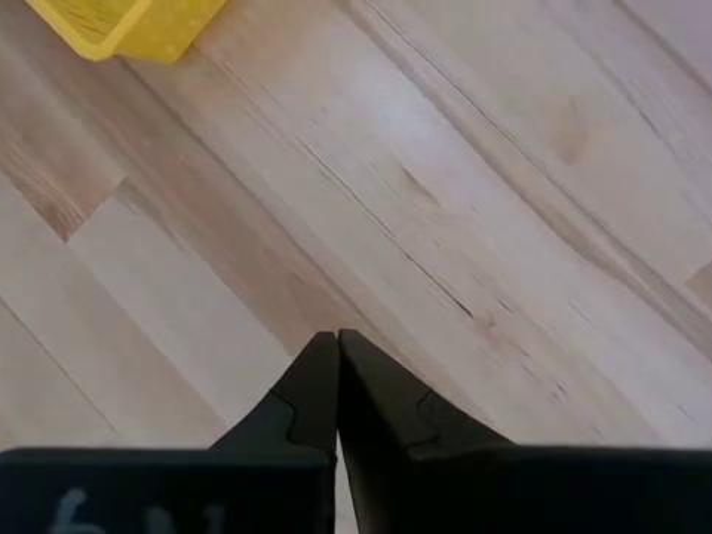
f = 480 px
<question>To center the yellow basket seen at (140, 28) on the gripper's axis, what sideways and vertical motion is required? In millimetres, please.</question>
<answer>You'd move 59 mm left and 75 mm up.</answer>
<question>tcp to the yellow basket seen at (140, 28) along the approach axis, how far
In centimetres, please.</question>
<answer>7.7 cm.</answer>
